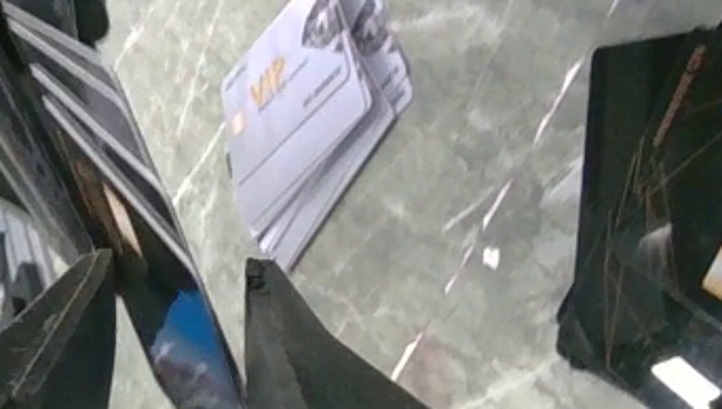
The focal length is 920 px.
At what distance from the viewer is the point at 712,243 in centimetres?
21.7

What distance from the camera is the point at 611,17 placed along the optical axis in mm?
256

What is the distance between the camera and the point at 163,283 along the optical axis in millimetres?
166

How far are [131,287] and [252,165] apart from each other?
8.37 inches

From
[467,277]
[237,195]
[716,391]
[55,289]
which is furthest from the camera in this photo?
[237,195]

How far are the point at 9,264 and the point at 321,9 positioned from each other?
1.421 feet

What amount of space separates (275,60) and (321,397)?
29.6 cm

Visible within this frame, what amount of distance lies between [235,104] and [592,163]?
185mm

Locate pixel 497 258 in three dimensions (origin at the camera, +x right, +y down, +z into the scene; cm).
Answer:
(3.8, 1.5, 27.9)

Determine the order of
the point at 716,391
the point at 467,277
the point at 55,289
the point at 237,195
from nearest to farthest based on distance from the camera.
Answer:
the point at 55,289 → the point at 716,391 → the point at 467,277 → the point at 237,195

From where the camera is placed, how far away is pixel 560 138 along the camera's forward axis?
265 mm

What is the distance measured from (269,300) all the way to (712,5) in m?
0.16

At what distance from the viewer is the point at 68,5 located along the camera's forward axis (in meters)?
0.17

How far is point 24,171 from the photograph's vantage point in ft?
0.55

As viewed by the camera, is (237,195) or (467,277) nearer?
(467,277)

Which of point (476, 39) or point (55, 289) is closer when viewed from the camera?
point (55, 289)

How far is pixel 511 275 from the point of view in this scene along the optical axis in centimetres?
27.4

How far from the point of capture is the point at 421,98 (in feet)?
1.04

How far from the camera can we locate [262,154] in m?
0.37

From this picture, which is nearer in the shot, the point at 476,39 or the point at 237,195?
the point at 476,39

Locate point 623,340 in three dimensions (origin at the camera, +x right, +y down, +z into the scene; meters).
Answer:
(0.061, 0.032, 0.234)

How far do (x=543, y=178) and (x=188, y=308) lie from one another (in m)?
0.13

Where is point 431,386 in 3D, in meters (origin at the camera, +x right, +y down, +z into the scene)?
(0.020, 0.056, 0.294)
